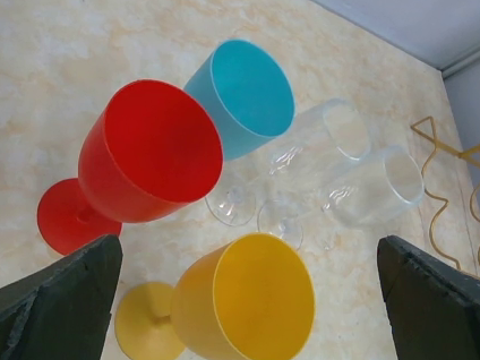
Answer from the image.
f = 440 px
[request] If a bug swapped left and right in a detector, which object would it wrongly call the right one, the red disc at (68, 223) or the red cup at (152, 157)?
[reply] the red disc
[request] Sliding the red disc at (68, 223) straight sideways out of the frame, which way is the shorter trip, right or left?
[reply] left
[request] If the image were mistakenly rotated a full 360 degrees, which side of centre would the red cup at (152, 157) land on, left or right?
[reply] left
